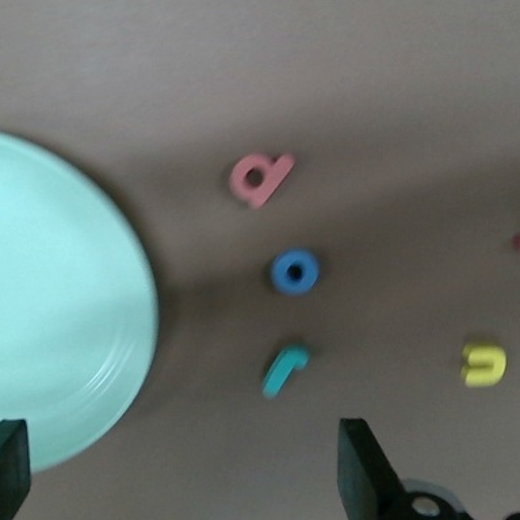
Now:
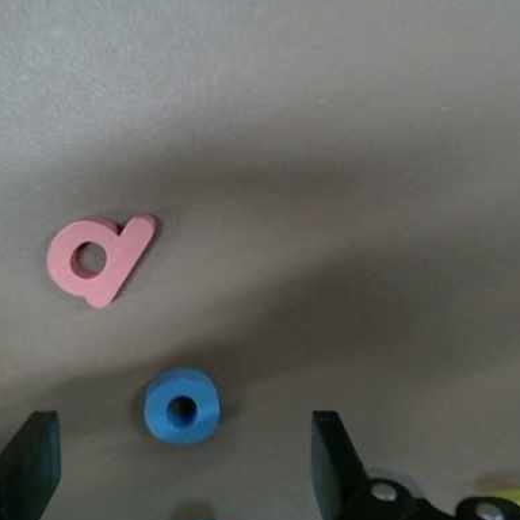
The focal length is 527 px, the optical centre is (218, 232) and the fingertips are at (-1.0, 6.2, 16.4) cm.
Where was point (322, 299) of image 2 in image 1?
[384, 213]
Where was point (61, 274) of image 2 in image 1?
[237, 186]
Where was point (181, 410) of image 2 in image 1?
[294, 274]
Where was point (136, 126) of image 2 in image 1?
[288, 102]
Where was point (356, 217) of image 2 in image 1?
[408, 165]
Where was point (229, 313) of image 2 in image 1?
[328, 217]
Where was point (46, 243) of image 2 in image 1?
[229, 167]
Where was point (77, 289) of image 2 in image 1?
[245, 196]
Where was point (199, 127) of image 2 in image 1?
[323, 106]
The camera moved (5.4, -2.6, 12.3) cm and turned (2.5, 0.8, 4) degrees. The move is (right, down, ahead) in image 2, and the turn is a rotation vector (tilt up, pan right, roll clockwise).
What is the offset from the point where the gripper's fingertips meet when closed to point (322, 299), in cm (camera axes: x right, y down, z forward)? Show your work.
Same point in image 1: (384, 213)
Lens distortion: small
With the camera's turn undone = (384, 213) rotated by (-2.5, -0.8, -4) degrees = (375, 225)
Shift in y = 225 - 299 = -74 px
Pixels from centre = 225 - 232 = -7 px
Depth = (focal length * move down - pixels from centre * move ahead) / shift = (527 * (-2.6) - (-7) * 12.3) / (-74) = (-1370.2 - (-86.1)) / (-74) = -1284.1 / (-74) = 17.4 cm
Right of the camera = (x - centre x) * depth / focal length = (322 - 218) * 17.4 / 527 = 3.4 cm
Down from the camera = (y - centre y) * depth / focal length = (299 - 232) * 17.4 / 527 = 2.2 cm
From the fingertips = (right, down, depth) - fingertips = (3.4, 2.2, 17.4) - (-1.0, 6.2, 16.4) = (4.4, -4.0, 1.0) cm
Between the fingers? no
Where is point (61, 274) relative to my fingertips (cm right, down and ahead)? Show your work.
Same point in image 1: (237, 186)
Lens distortion: small
With the camera's turn undone = (237, 186) rotated by (-2.5, -0.8, -4) degrees = (227, 208)
Shift in x = 227 - 61 = 166 px
Pixels from centre = 227 - 218 = 9 px
Depth = (focal length * move right - pixels from centre * move ahead) / shift = (527 * 5.4 - 9 * 12.3) / 166 = (2845.8 - 110.7) / 166 = 2735.1 / 166 = 16.5 cm
Right of the camera = (x - centre x) * depth / focal length = (61 - 218) * 16.5 / 527 = -4.9 cm
Down from the camera = (y - centre y) * depth / focal length = (274 - 232) * 16.5 / 527 = 1.3 cm
From the fingertips = (right, down, depth) - fingertips = (-4.9, 1.3, 16.5) - (-1.0, 6.2, 16.4) = (-3.9, -4.9, 0.1) cm
Between the fingers? no
